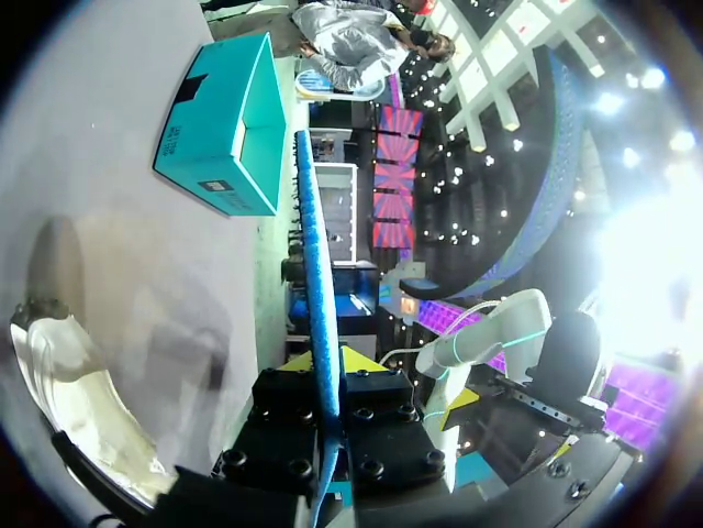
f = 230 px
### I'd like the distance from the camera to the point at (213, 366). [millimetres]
About 462 mm

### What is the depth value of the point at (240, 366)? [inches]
About 25.4 in

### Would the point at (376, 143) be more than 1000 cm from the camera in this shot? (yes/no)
No

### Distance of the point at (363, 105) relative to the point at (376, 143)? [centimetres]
About 145.1 cm

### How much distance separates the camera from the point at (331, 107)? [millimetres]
About 5937 mm

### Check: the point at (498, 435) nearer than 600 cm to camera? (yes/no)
Yes

